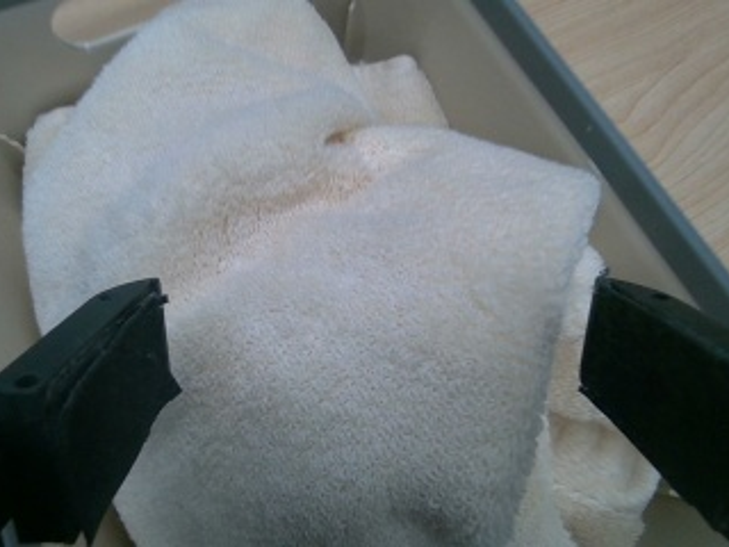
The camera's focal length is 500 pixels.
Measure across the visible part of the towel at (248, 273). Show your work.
True span ~ 16.6 cm
Edges: (30, 273), (595, 273)
Span in the image = 595 - 30 = 565 px
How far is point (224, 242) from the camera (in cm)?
12.4
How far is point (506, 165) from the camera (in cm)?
13.2
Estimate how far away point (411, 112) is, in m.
0.207
